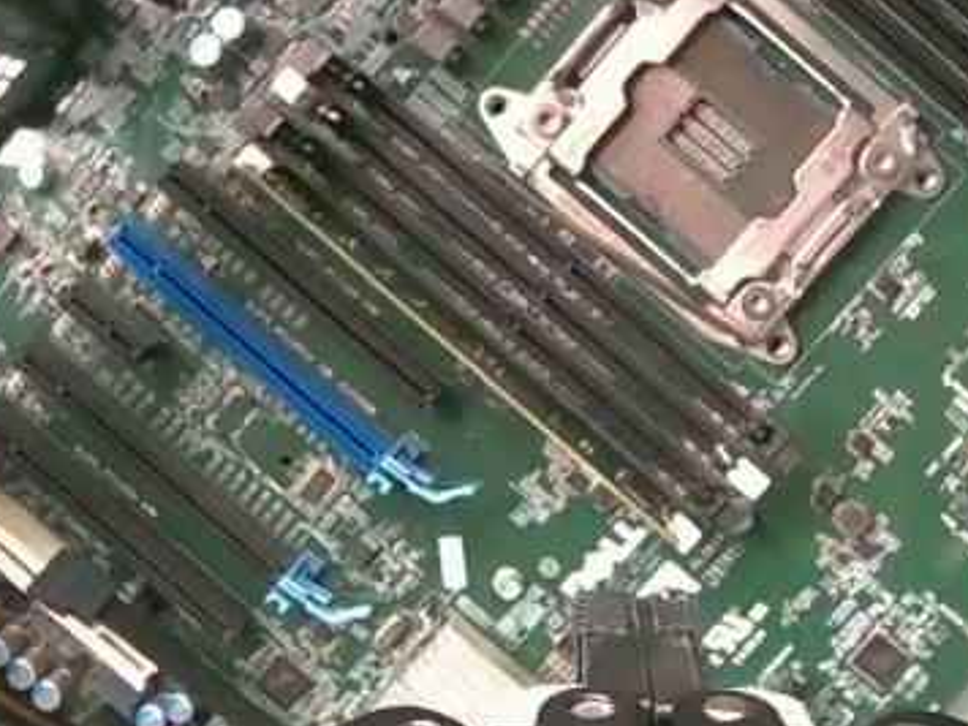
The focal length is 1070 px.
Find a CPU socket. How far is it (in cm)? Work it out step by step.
Pixel: (700, 134)
Opposite edges: (586, 32), (838, 251)
Span in the image = sqrt((838 - 586)**2 + (251 - 32)**2) = 334 px
Real span ~ 8.4 cm
Distance from the camera = focal length * real span / span in the image = 1070 * 8.4 / 334 = 26.9 cm
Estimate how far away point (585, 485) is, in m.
0.282
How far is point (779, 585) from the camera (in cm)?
28.1
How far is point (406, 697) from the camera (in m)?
0.277
